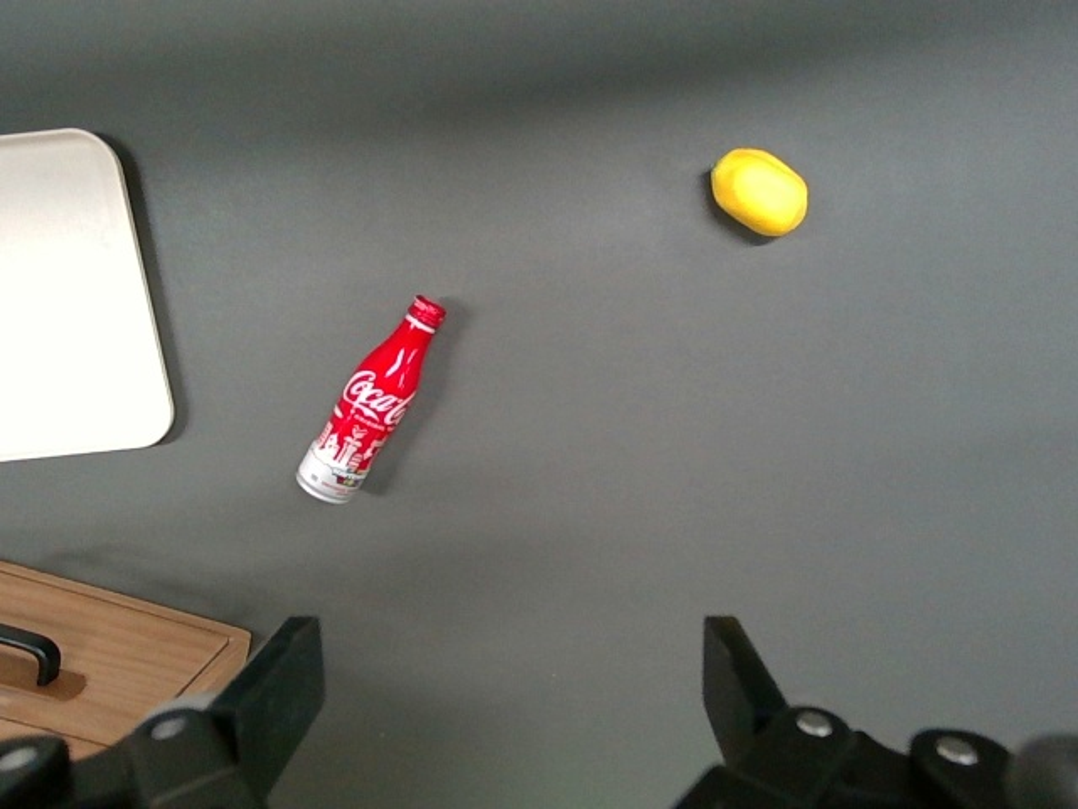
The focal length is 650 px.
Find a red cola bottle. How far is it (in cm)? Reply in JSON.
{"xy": [371, 401], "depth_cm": 53.0}
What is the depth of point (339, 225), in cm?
55.0
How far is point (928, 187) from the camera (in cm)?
54.4
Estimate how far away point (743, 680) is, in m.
0.110
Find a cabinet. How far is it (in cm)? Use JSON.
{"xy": [118, 659], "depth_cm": 53.5}
